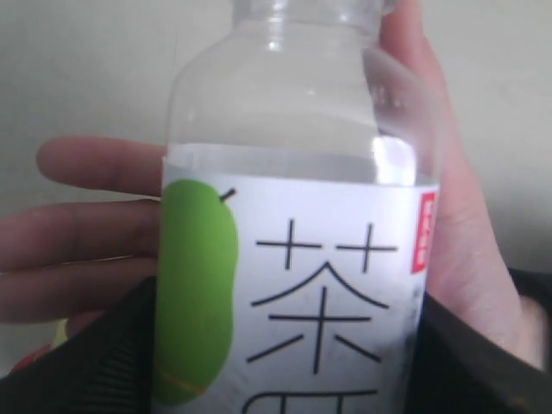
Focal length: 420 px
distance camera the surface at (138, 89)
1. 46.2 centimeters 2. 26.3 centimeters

2. 26.3 centimeters

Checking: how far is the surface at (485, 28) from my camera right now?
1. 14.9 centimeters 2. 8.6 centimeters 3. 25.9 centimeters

3. 25.9 centimeters

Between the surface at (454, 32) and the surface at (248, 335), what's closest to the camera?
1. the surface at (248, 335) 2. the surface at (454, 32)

1. the surface at (248, 335)

